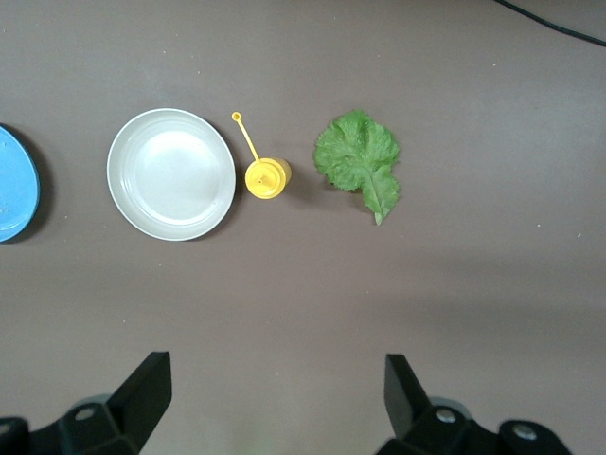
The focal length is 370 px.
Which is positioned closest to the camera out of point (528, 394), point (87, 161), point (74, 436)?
point (74, 436)

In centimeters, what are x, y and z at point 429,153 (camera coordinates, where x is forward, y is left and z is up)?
(54.9, -18.6, 11.4)

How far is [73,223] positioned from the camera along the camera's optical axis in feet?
1.96

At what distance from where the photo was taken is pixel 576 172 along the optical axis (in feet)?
1.78

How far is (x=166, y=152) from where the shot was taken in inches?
22.03

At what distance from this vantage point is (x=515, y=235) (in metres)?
0.57

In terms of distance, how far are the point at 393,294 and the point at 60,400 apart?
2.053ft

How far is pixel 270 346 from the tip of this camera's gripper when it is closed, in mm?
479

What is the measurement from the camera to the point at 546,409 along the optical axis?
0.62 meters

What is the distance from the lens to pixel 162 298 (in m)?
0.61

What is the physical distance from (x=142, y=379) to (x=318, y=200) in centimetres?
46.1

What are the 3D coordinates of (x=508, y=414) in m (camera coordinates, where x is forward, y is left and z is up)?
(0.623, -0.349, -0.319)

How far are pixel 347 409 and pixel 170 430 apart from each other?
324mm

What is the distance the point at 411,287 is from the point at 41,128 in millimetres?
637

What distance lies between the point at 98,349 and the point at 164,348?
120mm

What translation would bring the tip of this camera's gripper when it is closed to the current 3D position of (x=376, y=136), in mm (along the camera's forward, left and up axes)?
(367, -114, 193)

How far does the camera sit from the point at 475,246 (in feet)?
1.88

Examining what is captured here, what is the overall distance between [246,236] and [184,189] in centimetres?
12.2

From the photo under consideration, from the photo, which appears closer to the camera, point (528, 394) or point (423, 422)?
point (423, 422)

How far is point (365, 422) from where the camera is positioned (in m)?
0.64

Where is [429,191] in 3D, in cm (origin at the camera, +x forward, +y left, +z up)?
(56.0, -19.0, 5.8)

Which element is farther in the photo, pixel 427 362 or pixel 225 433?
pixel 225 433

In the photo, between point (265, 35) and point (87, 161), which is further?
point (87, 161)

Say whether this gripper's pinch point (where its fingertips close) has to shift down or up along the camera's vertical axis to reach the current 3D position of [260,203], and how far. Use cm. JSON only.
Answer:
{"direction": "up", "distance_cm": 10.0}

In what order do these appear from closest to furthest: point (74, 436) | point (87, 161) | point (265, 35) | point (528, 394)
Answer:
point (74, 436) < point (265, 35) < point (87, 161) < point (528, 394)

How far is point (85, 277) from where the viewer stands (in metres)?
0.61

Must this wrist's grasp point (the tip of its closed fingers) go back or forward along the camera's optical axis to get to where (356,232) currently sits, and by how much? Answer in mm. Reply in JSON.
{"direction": "forward", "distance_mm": 413}
